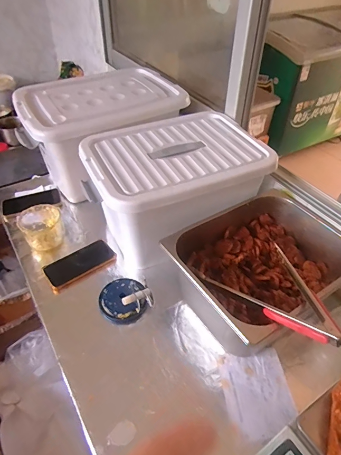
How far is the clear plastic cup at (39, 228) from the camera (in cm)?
82.9
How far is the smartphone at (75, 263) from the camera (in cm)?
79.9
